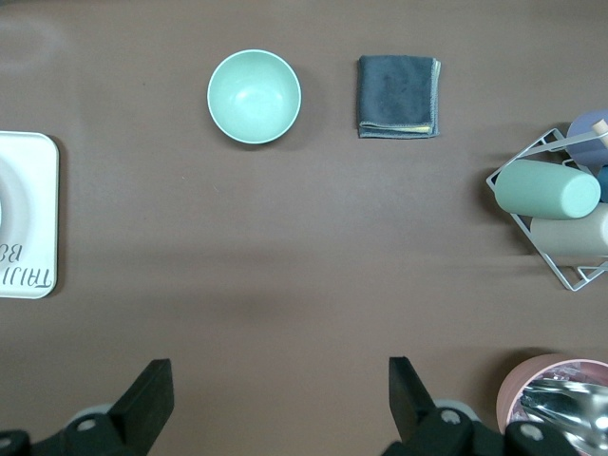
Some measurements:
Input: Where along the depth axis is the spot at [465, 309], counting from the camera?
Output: It's 589 mm away.
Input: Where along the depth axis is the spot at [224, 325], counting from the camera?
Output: It's 597 mm away.
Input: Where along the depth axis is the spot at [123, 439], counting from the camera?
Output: It's 108 mm away.
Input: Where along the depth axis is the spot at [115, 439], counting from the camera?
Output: It's 96 mm away.
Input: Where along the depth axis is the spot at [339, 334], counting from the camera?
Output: It's 595 mm away.
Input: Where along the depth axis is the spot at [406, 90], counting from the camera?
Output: It's 565 mm away.
